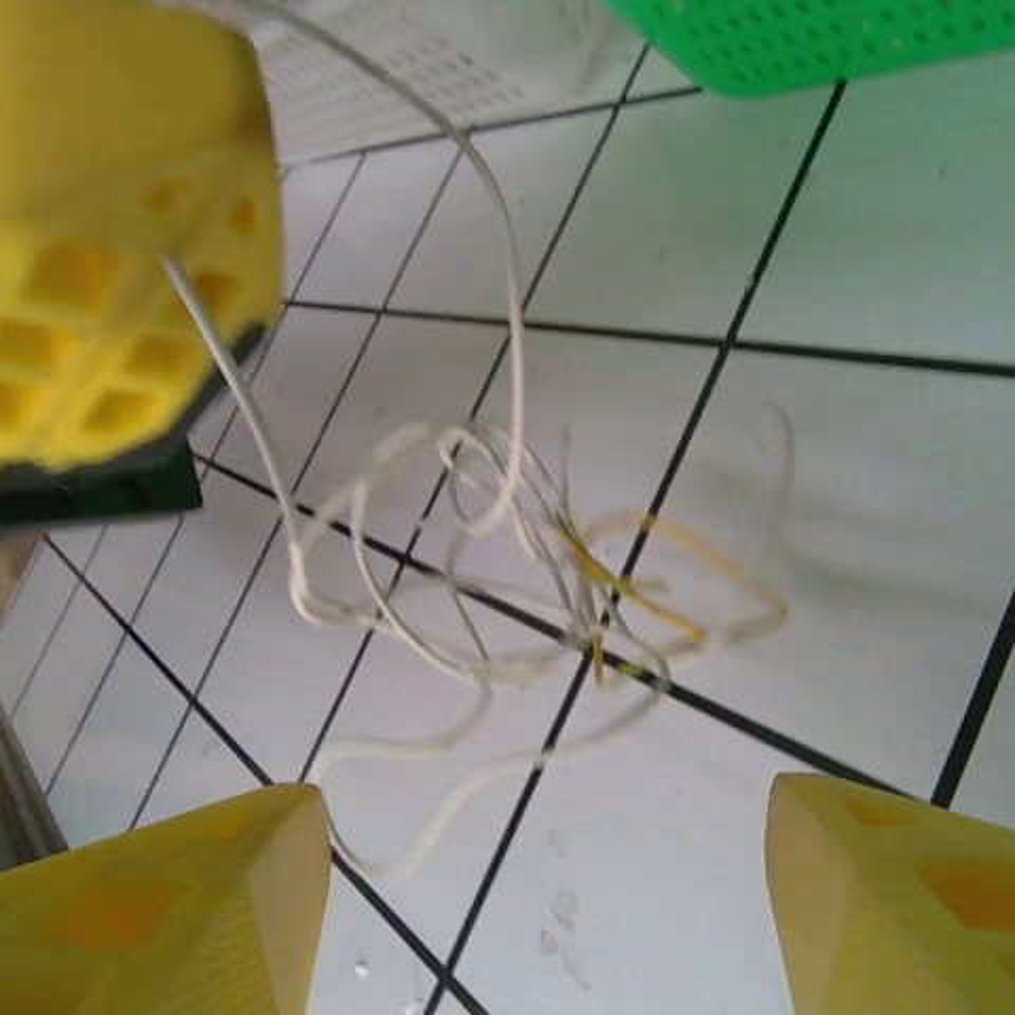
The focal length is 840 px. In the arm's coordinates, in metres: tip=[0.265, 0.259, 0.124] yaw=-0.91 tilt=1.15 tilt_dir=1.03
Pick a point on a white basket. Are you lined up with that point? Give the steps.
White basket: at (485, 62)
Spot straight below the gripper: (894, 912)
Gap right in the picture ≈ -0.065 m
Gap up in the picture ≈ 0.303 m
Picture right, in the arm's axes = (cos(yaw), sin(yaw)) = (cos(-0.91), sin(-0.91)) = (0.614, -0.790)
Picture up, in the arm's axes = (-sin(yaw), cos(yaw)) = (0.790, 0.614)
Move = gap right * picture right + gap up * picture up = -0.065 * (0.614, -0.790) + 0.303 * (0.790, 0.614) = (0.199, 0.237) m
Target = tip + move = (0.265, 0.259) + (0.199, 0.237) = (0.464, 0.496) m
Distance to move = sqrt(0.199^2 + 0.237^2) = 0.309 m
Lined up (within 0.02 m)? 0.309 >= 0.02, so no
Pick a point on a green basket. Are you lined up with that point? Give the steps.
Green basket: at (743, 47)
Spot straight below the gripper: (894, 912)
Gap right in the picture ≈ 0.026 m (measured parallel to the ground, though from here the point appears left of the landing spot)
Gap up in the picture ≈ 0.228 m
Picture right, in the arm's axes = (cos(yaw), sin(yaw)) = (cos(-0.91), sin(-0.91)) = (0.614, -0.790)
Picture up, in the arm's axes = (-sin(yaw), cos(yaw)) = (0.790, 0.614)
Move = gap right * picture right + gap up * picture up = 0.026 * (0.614, -0.790) + 0.228 * (0.790, 0.614) = (0.196, 0.119) m
Target = tip + move = (0.265, 0.259) + (0.196, 0.119) = (0.461, 0.378) m
Distance to move = sqrt(0.196^2 + 0.119^2) = 0.229 m
Lined up (within 0.02 m)? 0.229 >= 0.02, so no
